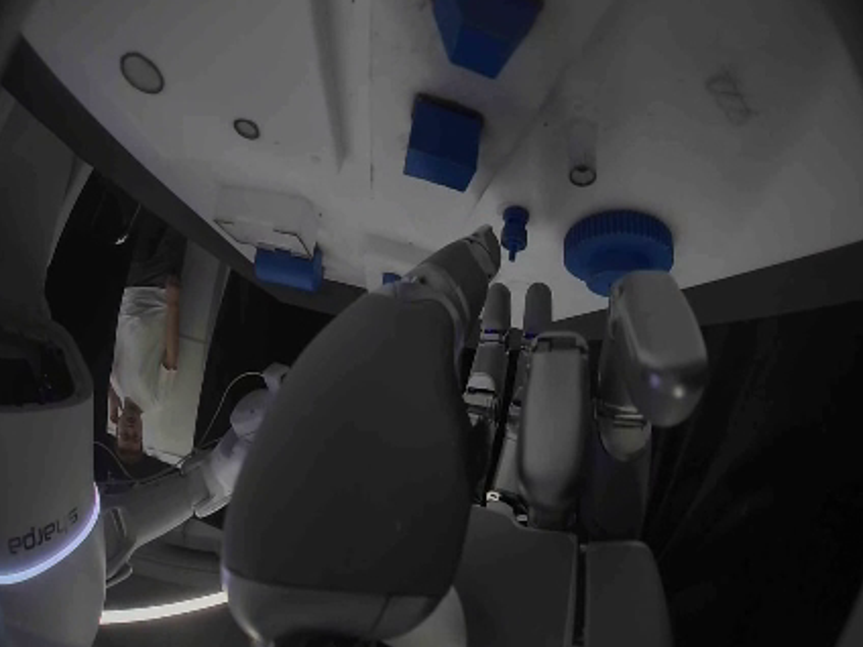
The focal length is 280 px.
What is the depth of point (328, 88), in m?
0.075
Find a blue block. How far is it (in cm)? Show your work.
Pixel: (442, 147)
Edges: (431, 182), (454, 106)
Apparent size = √((454 - 431)² + (182 - 106)²) = 79 px
Physical size ≈ 2.1 cm
Depth = focal length × physical size / apparent size = 280 × 2.1 / 79 = 7.4 cm
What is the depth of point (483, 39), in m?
0.040
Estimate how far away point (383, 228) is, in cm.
18.4
